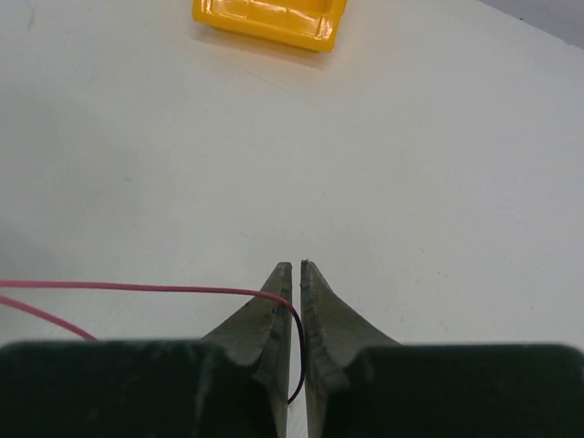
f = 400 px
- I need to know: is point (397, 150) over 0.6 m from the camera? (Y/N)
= N
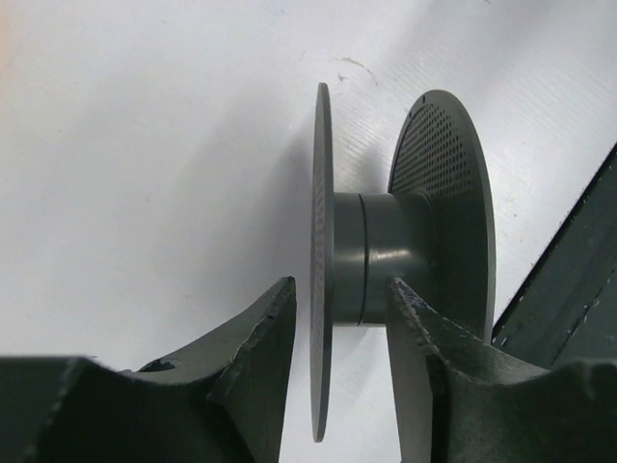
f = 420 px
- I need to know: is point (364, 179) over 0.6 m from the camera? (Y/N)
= N
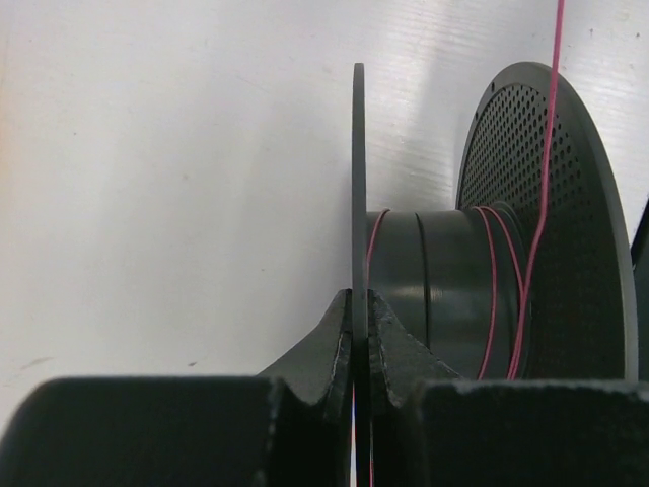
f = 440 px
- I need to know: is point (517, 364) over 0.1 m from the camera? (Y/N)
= Y
